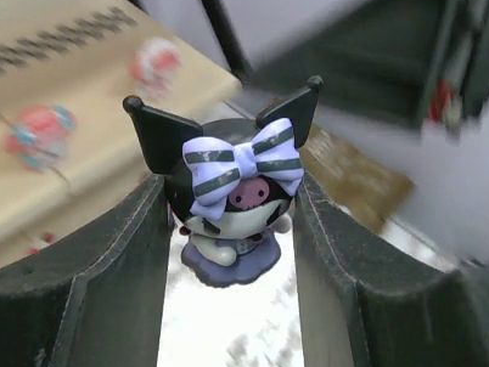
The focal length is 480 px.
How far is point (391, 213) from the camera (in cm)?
73.0
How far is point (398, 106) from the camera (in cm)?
19.9
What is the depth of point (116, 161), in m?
0.447
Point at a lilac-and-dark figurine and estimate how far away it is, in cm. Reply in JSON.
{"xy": [232, 171], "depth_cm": 11.9}
